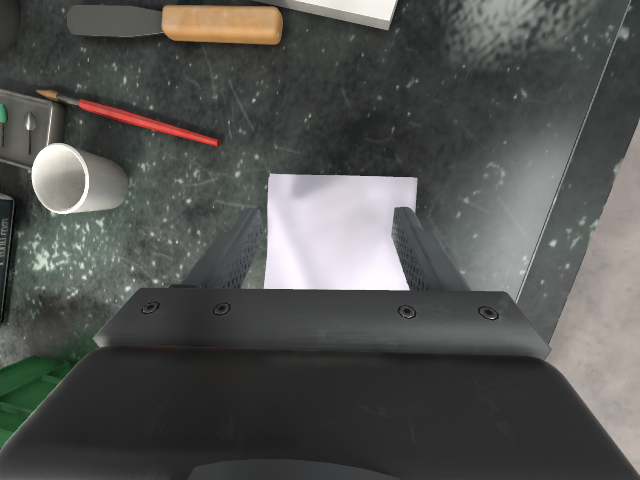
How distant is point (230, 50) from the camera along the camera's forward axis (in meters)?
0.195

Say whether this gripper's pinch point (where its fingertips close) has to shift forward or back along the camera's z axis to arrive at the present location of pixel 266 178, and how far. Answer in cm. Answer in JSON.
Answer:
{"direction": "forward", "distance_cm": 3.5}

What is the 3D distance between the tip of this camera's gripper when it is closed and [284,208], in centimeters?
4.6

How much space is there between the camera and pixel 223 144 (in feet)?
0.664

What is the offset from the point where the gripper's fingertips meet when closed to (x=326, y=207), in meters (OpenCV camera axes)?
(0.001, -0.012, 0.027)

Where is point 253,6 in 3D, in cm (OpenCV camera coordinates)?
(-4.5, -15.8, 17.8)

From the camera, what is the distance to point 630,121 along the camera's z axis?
162mm

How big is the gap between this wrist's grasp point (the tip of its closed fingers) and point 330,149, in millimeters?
60

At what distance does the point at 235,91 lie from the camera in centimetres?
19.7

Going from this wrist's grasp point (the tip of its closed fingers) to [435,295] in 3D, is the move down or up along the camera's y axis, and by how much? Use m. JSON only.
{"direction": "down", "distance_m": 0.027}

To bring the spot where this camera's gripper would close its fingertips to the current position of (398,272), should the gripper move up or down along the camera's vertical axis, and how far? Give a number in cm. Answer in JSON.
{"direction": "down", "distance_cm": 3.4}

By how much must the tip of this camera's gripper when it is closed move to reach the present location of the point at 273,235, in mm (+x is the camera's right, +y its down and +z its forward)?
(-39, 8, 36)

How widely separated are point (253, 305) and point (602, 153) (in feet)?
0.751

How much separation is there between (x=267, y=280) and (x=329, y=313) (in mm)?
137

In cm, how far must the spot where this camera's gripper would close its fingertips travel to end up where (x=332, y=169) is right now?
4.8

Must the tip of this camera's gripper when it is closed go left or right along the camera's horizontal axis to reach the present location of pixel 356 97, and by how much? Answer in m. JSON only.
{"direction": "right", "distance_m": 0.022}

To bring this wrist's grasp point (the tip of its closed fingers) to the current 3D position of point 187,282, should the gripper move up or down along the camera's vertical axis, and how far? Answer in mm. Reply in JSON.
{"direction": "down", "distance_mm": 28}

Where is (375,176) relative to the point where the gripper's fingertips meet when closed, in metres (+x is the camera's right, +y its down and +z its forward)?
(0.034, -0.033, 0.018)

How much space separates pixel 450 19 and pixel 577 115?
3.92 inches

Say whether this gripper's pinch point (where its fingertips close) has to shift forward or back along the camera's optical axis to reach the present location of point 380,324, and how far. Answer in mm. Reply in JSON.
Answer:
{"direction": "back", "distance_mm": 97}
